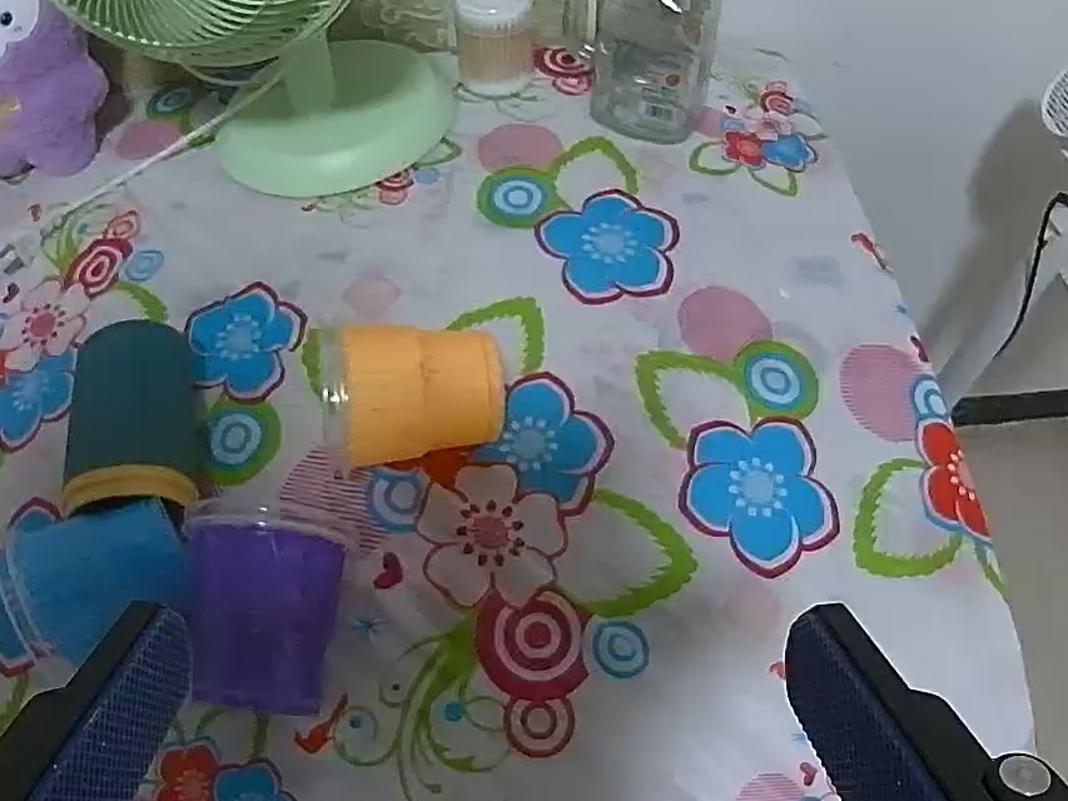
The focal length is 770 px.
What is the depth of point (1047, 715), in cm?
88.8
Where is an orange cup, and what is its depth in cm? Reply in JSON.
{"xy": [405, 391], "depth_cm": 32.6}
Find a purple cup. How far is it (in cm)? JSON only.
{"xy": [266, 571], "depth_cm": 27.8}
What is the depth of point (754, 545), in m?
0.338
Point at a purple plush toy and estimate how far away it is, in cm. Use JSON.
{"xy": [29, 85], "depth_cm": 46.1}
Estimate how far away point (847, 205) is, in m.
0.461
